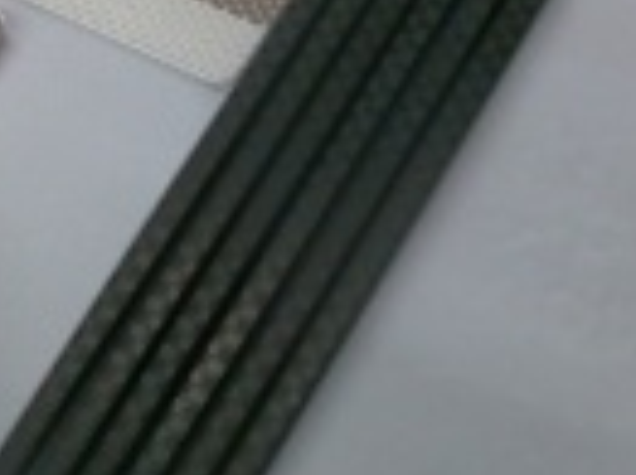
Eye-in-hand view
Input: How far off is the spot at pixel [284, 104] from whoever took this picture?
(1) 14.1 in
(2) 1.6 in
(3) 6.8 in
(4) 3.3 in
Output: (3)
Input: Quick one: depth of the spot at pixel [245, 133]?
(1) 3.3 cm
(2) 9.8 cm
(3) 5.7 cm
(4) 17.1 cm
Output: (4)
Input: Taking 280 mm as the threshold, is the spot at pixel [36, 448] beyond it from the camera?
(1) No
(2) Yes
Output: (1)
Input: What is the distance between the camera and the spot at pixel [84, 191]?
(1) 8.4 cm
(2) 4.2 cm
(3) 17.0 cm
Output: (3)
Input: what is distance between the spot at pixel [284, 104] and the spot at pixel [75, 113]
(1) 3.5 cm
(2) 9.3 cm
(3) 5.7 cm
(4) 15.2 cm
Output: (1)
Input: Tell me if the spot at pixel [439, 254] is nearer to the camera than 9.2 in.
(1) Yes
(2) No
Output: (1)
